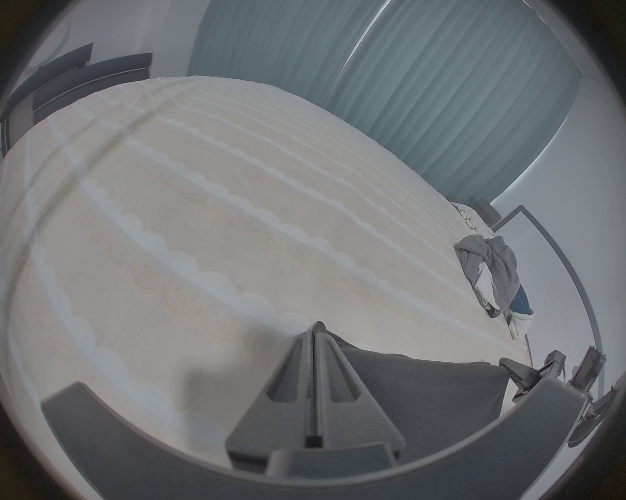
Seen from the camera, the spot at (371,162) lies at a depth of 45.2 cm.
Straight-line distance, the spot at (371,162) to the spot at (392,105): 104.3 cm.
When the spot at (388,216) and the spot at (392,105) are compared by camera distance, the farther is the spot at (392,105).
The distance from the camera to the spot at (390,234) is 23.7 cm.
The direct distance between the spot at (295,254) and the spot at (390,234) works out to 16.5 cm.
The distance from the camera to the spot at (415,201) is 43.4 cm.
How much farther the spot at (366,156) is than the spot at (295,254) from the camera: 33.8 cm.
